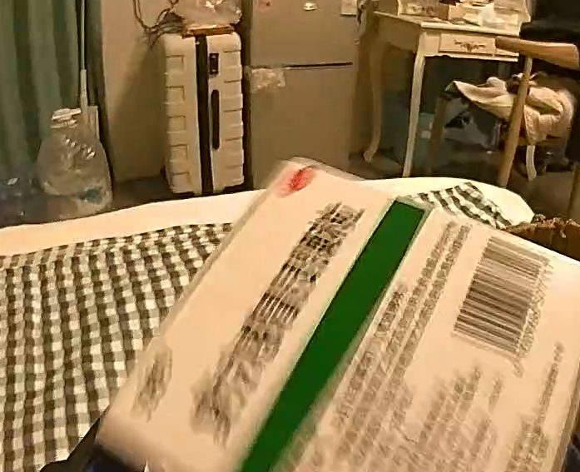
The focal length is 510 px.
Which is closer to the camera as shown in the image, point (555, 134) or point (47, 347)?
point (47, 347)

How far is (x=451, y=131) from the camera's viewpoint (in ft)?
5.321

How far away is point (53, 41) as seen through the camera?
1.824m

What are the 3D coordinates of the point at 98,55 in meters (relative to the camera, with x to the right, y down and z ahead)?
(-0.771, -0.722, 1.860)

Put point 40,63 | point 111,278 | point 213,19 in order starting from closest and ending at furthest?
1. point 111,278
2. point 213,19
3. point 40,63

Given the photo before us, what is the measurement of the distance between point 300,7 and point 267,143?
507mm

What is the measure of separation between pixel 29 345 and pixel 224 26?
1453 millimetres

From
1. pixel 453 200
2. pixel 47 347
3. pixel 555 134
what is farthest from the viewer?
pixel 555 134

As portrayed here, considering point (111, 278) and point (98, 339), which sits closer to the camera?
point (98, 339)

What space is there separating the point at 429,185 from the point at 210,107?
1185 mm

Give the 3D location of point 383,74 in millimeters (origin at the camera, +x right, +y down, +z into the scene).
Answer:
(383, -687, 2072)

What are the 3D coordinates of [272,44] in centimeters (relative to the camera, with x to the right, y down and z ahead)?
(-6.9, -65.4, 167.0)

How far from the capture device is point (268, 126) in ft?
5.928

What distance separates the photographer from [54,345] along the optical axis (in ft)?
1.351

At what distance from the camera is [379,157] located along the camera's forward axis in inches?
89.94

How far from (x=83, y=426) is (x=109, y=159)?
6.194ft

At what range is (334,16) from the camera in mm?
1706

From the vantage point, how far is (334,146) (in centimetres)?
197.0

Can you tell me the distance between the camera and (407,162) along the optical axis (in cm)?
200.7

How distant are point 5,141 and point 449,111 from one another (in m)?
1.780

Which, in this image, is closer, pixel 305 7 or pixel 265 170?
pixel 305 7

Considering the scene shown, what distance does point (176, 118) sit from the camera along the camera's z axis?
5.522ft

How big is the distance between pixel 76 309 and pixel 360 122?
78.12 inches
